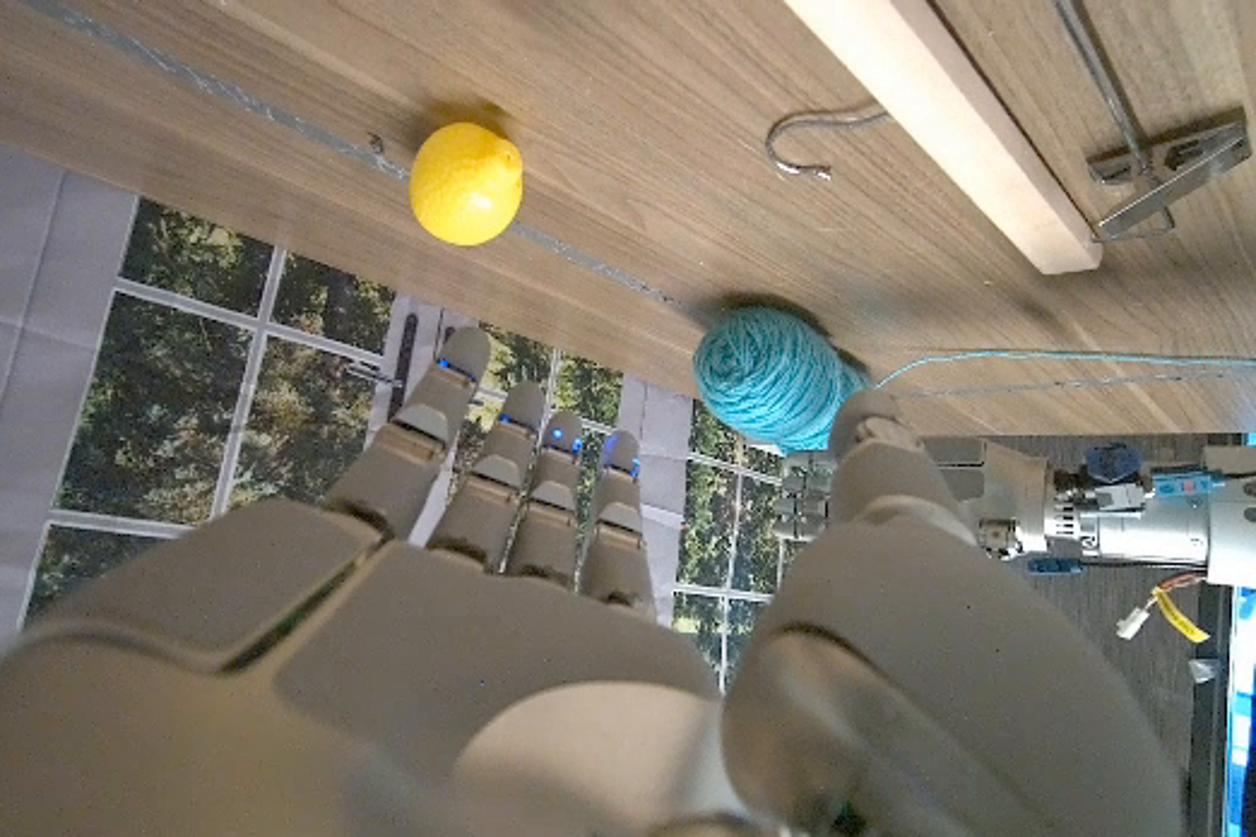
farther from camera: the yarn near [775, 376] or the lemon near [465, 176]? the yarn
Give your best guess for how wide the lemon near [465, 176] is. A rough figure will do. about 0.07m
What's the as-the-crow-flies distance from the lemon near [465, 176] to the yarn near [775, 376]? A rough figure will do. about 0.28m
